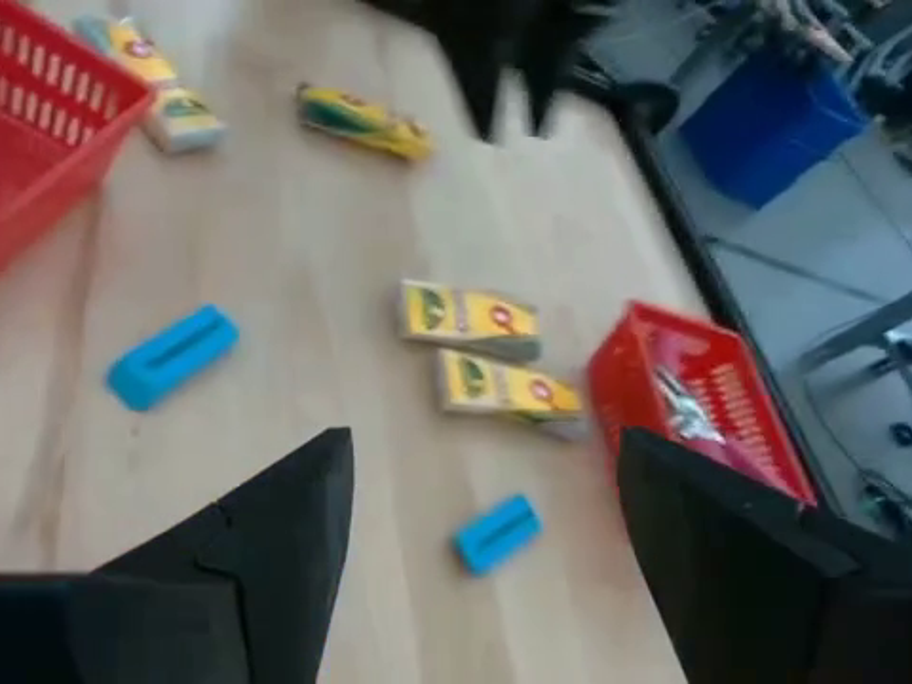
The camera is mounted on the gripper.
the blue block at (158, 367), width
Give it in centimeters. 2.3
Which is nearer to us in this shot, the yellow crayon box at (453, 316) or the blue block at (158, 367)? blue block
How long is the blue block at (158, 367), measured along its longest visible side (centimeters)? 5.8
